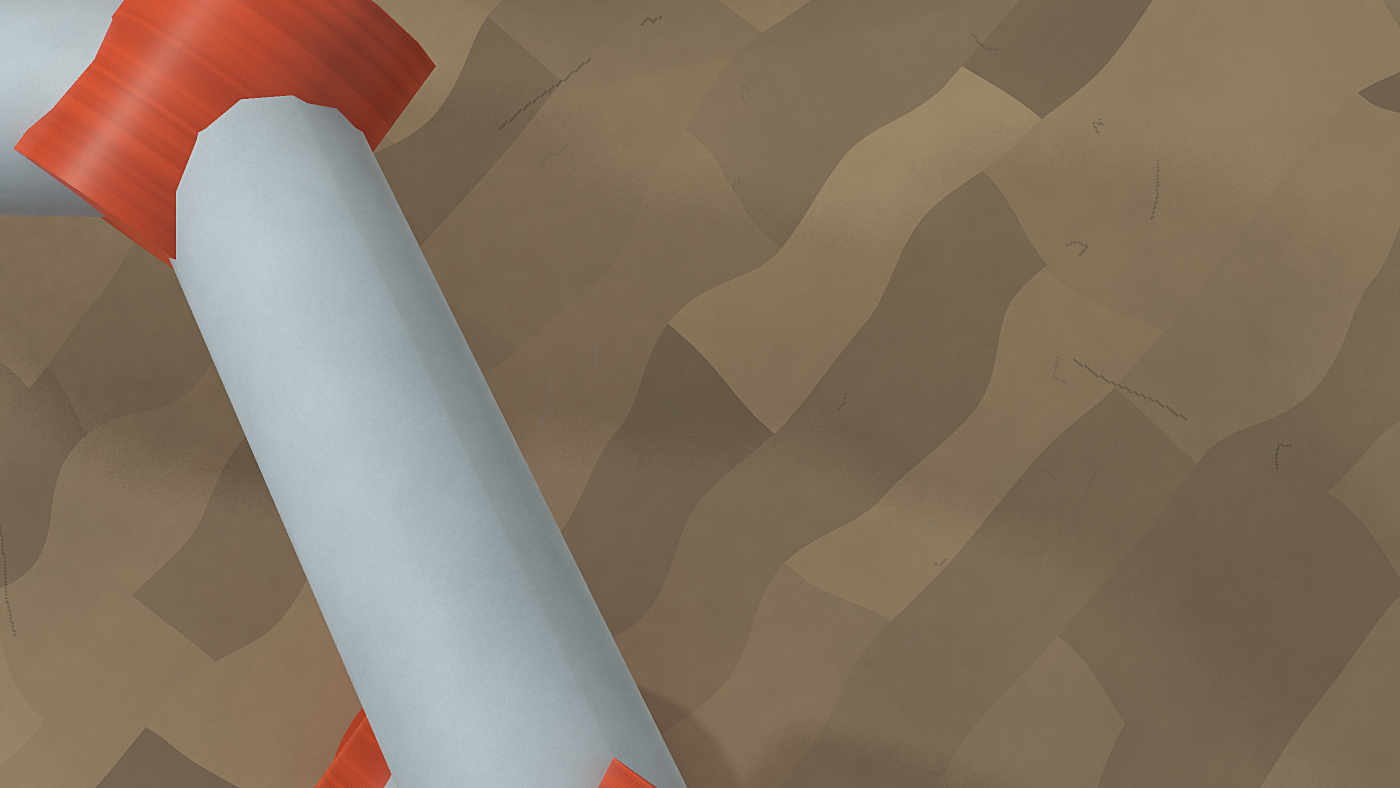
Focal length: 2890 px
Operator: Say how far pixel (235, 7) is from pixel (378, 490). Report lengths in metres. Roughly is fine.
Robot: 0.14 meters
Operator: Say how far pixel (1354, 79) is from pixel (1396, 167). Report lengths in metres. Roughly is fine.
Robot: 0.03 meters
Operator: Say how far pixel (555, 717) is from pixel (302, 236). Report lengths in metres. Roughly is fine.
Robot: 0.14 meters
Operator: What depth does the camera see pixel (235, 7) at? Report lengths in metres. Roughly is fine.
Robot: 0.71 meters
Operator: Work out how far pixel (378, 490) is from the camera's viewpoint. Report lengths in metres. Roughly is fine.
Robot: 0.65 meters
